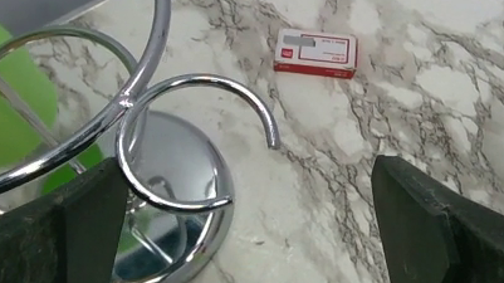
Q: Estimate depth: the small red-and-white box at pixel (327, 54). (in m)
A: Roughly 0.43 meters from the viewpoint.
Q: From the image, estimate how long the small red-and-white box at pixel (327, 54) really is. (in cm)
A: Estimated 7 centimeters.
